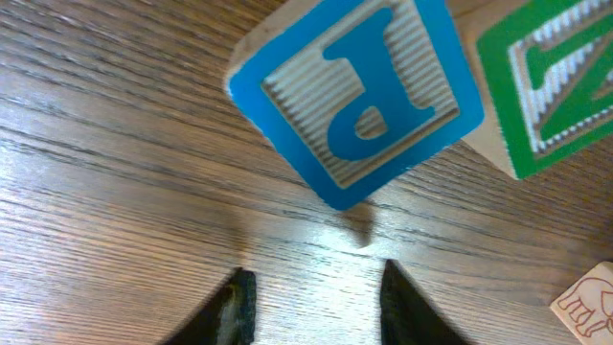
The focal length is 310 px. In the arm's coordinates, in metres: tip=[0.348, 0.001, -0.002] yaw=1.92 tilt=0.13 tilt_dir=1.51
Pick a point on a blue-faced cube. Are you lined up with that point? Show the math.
Blue-faced cube: pixel (351, 86)
Where the gripper would land: (300, 261)
Error right in the picture: about 0.005 m
Error up in the picture: about 0.065 m
Picture right, in the arm's axes = (cos(yaw), sin(yaw)) = (cos(1.92), sin(1.92)) = (-0.342, 0.940)
Picture up, in the arm's axes = (-sin(yaw), cos(yaw)) = (-0.940, -0.342)
Move = error right * picture right + error up * picture up = 0.005 * (-0.342, 0.940) + 0.065 * (-0.940, -0.342) = (-0.063, -0.018) m
New position = tip + move = (0.348, 0.001) + (-0.063, -0.018) = (0.285, -0.017) m
Length of the move = sqrt((-0.063)^2 + (-0.018)^2) = 0.066 m
Lined up (within 0.02 m)? 0.066 >= 0.02, so no
